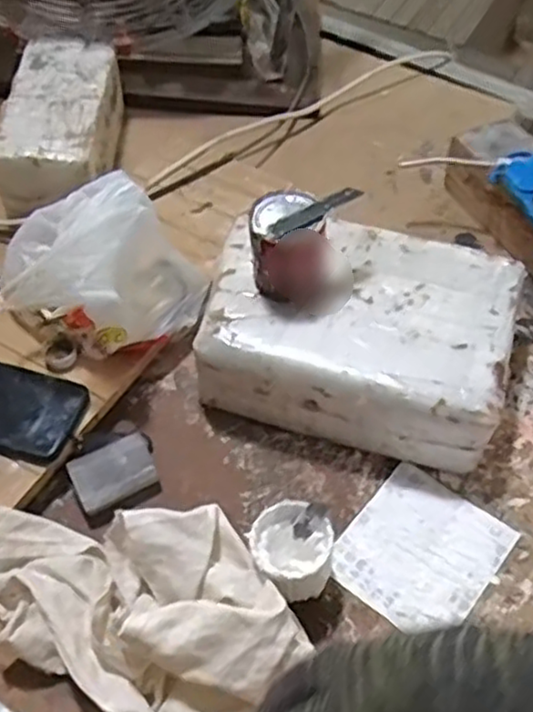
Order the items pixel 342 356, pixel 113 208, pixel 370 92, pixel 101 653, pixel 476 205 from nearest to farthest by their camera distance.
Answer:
1. pixel 101 653
2. pixel 342 356
3. pixel 113 208
4. pixel 476 205
5. pixel 370 92

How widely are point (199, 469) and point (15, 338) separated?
0.724ft

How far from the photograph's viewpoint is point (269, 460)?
0.648m

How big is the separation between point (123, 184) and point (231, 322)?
0.185 metres

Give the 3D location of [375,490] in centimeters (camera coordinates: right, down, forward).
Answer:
(9.7, 11.9, 63.1)

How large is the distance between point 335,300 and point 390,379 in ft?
0.312

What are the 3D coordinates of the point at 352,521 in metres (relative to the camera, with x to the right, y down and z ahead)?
(0.074, 0.143, 0.613)

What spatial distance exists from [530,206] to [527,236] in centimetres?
3.5

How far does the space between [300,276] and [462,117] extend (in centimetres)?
46.0

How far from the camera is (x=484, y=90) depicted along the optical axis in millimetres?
987

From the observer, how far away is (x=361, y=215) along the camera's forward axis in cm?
84.7

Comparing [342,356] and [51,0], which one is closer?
[342,356]

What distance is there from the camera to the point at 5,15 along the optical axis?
904 millimetres

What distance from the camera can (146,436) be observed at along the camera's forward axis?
2.155 ft

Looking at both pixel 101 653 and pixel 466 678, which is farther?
pixel 101 653

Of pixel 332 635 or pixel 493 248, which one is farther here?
pixel 493 248

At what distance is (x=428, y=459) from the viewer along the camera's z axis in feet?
2.045

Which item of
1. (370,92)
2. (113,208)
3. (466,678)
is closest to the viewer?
(466,678)

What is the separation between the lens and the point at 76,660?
1.686ft

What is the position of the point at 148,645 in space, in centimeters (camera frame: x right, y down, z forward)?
(-7.9, 19.6, 48.1)

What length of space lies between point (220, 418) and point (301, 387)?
0.110 meters

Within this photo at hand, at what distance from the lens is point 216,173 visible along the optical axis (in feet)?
2.771

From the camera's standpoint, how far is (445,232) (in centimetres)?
83.1
